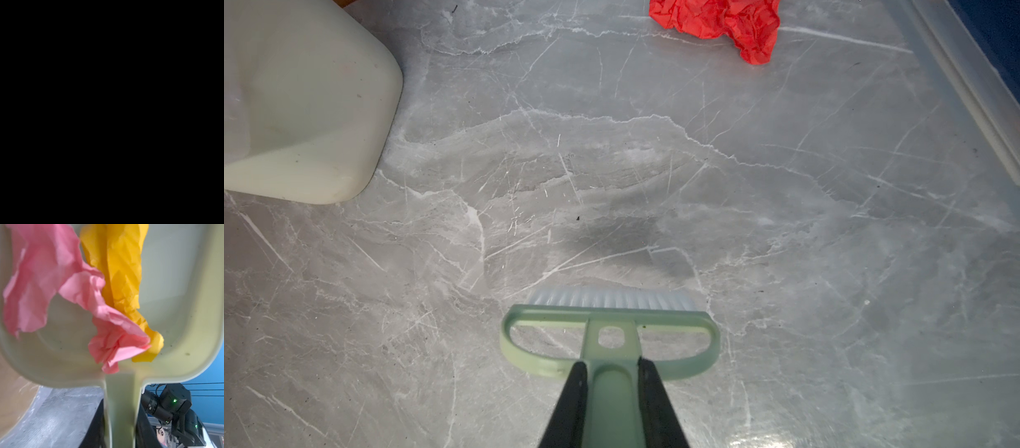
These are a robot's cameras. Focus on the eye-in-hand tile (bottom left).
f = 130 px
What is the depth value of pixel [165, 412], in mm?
About 358 mm.
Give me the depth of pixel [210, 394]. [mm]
About 739 mm.
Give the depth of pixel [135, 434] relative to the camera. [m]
About 0.071 m.
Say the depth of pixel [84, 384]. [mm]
About 75 mm.
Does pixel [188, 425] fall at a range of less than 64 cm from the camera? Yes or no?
Yes.
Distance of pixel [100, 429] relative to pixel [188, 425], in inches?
About 15.3 in.
